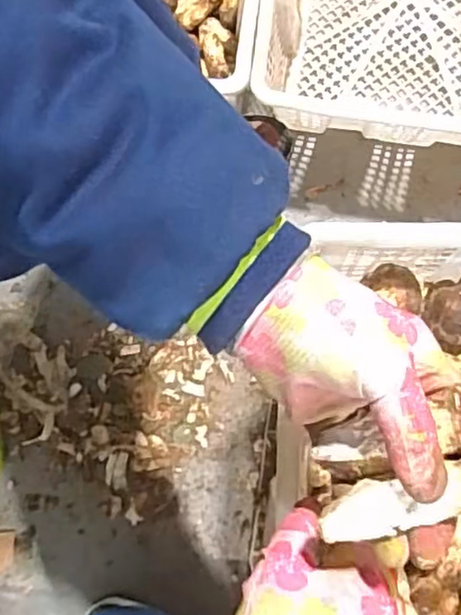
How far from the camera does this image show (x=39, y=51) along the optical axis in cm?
23.6

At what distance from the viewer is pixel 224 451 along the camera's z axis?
29.71 inches

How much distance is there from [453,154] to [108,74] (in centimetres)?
59.9

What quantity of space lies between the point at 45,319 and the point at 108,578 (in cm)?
27.6

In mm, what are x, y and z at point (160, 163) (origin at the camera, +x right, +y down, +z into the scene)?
(-28, -59, 251)

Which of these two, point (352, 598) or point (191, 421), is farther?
point (191, 421)

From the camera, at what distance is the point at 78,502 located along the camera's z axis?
2.516ft

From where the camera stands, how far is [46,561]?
768 mm

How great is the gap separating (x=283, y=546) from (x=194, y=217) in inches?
6.67

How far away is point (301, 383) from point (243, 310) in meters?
0.04

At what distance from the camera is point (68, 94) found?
24.7 centimetres

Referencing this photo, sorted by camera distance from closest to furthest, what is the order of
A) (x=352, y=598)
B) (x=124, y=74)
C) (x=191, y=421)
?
(x=124, y=74) → (x=352, y=598) → (x=191, y=421)

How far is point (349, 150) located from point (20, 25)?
0.57 meters

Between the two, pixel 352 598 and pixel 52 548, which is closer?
pixel 352 598

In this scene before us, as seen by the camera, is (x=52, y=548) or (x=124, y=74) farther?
(x=52, y=548)

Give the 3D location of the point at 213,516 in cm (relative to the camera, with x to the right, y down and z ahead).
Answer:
(-1.3, 21.1, 75.4)

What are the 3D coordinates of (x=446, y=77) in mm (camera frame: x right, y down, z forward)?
(274, -289, 738)

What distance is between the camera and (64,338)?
2.538 feet

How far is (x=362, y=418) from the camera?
30.8cm

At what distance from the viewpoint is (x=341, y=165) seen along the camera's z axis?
0.75 m

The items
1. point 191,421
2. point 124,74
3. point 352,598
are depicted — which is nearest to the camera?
point 124,74

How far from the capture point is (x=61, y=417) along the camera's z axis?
0.77 metres

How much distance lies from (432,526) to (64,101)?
232 mm
